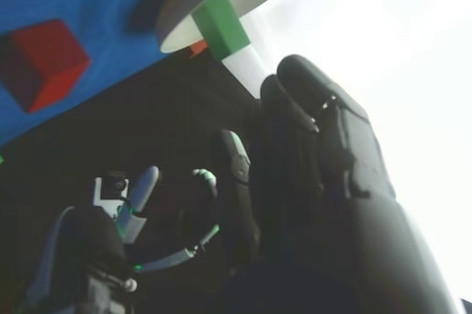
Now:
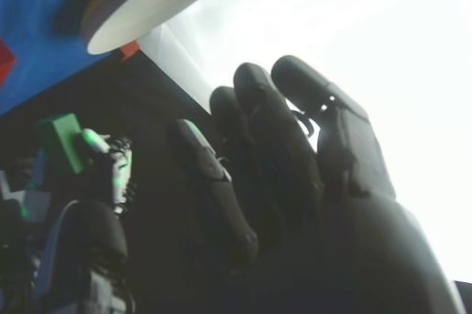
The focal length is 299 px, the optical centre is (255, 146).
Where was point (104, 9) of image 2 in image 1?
[183, 7]
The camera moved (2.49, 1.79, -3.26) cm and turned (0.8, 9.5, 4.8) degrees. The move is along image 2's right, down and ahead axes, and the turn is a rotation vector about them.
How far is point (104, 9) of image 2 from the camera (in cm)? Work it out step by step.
Same point in image 1: (183, 7)
Lens distortion: small
With the camera's turn undone = (183, 7) rotated by (-0.8, -9.5, -4.8) degrees = (116, 13)
Shift in x = 116 - 104 = 12 px
Pixels from centre = 116 - 255 = -139 px
Depth = (focal length · move right - pixels from centre · move ahead) / shift = (299 · 2.49 - (-139) · (-3.26)) / 12 = (744.51 - 453.14) / 12 = 291.37 / 12 = 24.3 cm
